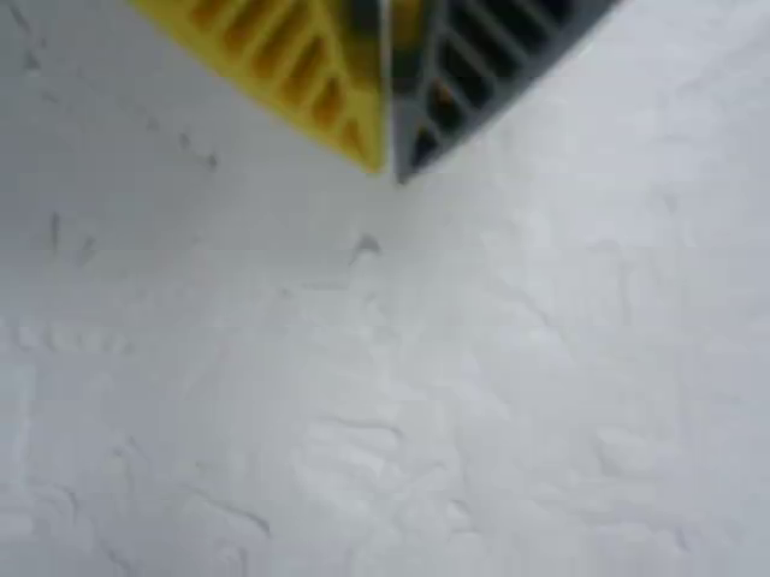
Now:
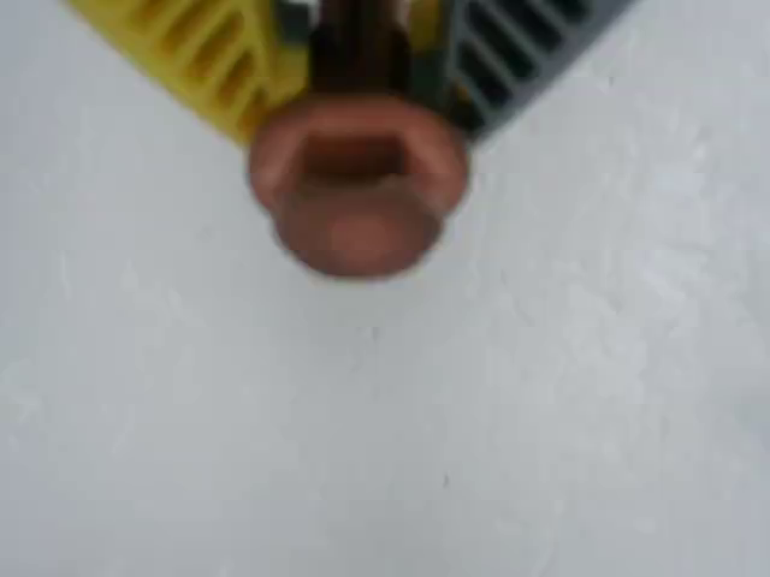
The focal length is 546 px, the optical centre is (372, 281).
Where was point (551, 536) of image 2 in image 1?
out of view
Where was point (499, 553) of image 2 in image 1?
out of view
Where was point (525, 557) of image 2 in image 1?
out of view
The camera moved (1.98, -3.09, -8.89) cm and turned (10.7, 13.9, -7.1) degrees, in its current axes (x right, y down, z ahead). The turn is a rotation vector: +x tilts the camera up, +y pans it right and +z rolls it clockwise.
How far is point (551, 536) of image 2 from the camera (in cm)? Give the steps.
In image 1: out of view, so can't triangulate
Estimated depth ≈ 25.6 cm
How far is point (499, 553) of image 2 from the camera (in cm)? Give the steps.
In image 1: out of view, so can't triangulate
Estimated depth ≈ 24.7 cm
